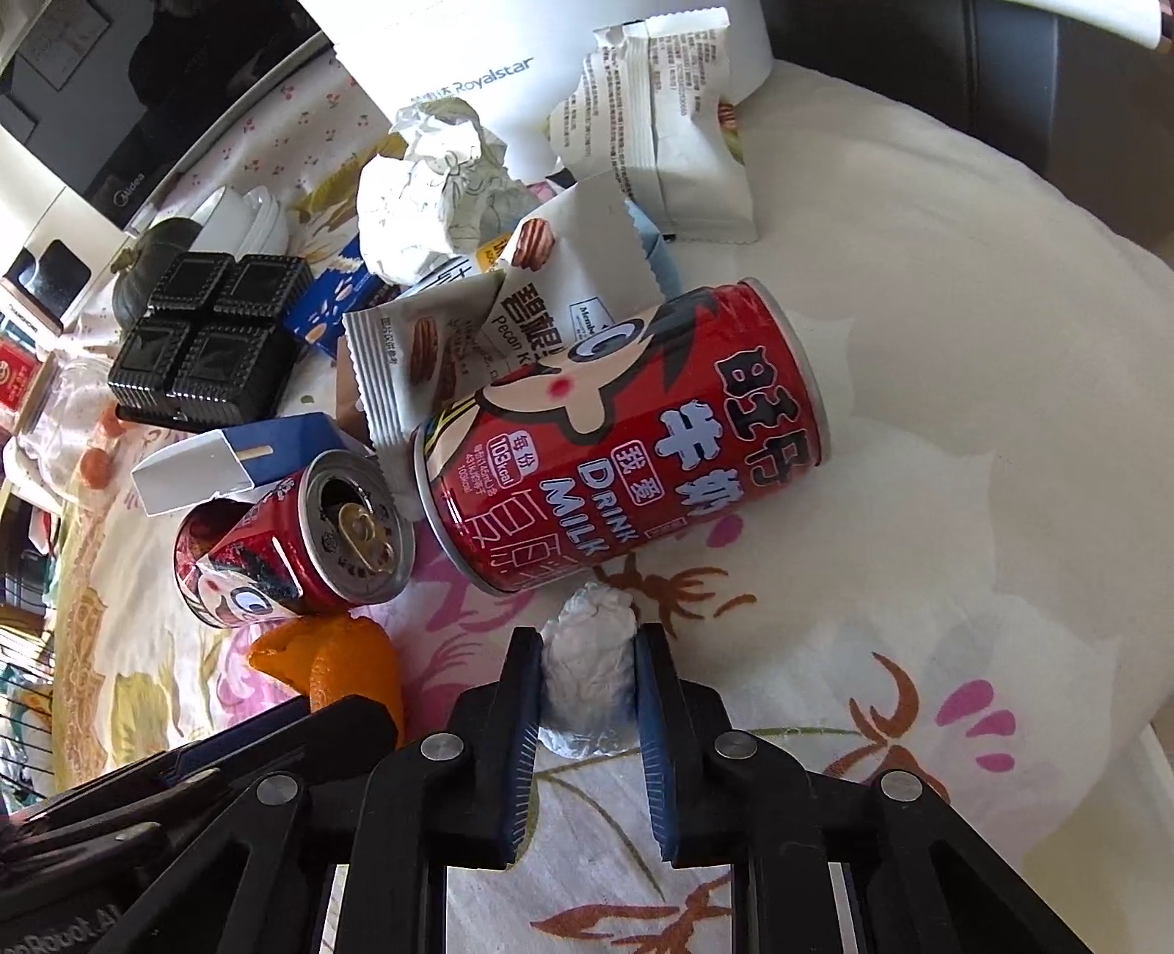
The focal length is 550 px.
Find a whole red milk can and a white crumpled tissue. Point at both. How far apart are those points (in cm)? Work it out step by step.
Whole red milk can: at (624, 441), depth: about 10.7 cm
White crumpled tissue: at (591, 672), depth: about 9.5 cm
Gap across the image: about 4.3 cm
Depth gap = 10.7 - 9.5 = 1.2 cm
Straight-line distance = sqrt(gap across the image^2 + depth gap^2) = sqrt(4.3^2 + 1.2^2) = 4.5 cm
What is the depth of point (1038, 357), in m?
0.119
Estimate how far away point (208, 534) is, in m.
0.147
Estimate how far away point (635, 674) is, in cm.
9.5
